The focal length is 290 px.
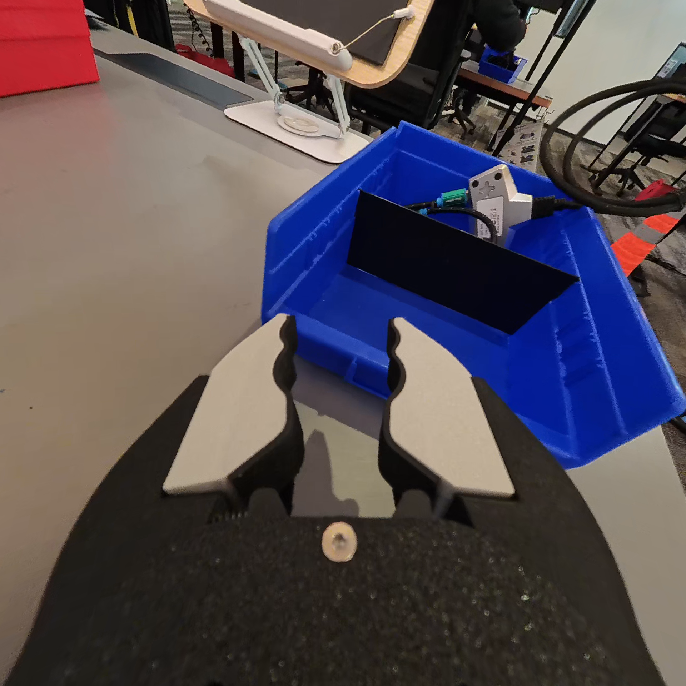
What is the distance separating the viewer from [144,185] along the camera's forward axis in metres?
0.313

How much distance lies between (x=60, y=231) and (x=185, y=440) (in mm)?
294

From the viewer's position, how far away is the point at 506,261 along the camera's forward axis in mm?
243

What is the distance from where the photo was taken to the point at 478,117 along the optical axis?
4.193m

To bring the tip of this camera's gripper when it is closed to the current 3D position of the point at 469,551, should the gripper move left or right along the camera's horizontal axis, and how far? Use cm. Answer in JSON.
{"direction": "right", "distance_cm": 2.2}

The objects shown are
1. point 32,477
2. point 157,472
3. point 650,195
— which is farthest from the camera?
point 650,195

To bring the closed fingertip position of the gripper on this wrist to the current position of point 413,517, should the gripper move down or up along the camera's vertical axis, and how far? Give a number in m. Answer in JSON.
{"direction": "down", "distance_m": 0.044}

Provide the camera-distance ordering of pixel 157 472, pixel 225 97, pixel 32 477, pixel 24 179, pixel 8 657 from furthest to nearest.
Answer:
pixel 225 97
pixel 24 179
pixel 32 477
pixel 8 657
pixel 157 472

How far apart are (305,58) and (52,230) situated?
14.00 inches

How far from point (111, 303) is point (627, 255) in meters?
1.993

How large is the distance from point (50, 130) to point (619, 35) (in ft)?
22.920

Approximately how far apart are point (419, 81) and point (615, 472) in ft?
6.068

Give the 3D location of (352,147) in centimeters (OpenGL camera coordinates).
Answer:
(1.8, 34.9, -51.4)

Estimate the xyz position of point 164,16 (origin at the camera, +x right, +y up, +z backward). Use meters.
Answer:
(-0.556, 1.015, -0.896)

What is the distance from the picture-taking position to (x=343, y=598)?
0.043 meters

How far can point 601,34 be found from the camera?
13.473ft

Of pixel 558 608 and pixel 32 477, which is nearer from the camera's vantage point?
pixel 558 608

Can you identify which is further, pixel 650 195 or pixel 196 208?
pixel 650 195

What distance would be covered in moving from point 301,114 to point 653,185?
13.950 ft

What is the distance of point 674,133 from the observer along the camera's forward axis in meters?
3.039

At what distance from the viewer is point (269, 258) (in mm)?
156

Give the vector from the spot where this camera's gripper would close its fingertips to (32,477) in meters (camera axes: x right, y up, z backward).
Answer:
(-0.155, -0.078, -0.001)

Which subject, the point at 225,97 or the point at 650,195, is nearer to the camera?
the point at 225,97

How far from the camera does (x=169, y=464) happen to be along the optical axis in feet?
0.211

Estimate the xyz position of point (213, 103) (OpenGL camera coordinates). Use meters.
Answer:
(-0.227, 0.418, -0.502)

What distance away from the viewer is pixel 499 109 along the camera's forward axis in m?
4.729

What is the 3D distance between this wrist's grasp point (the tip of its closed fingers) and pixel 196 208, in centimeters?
26.5
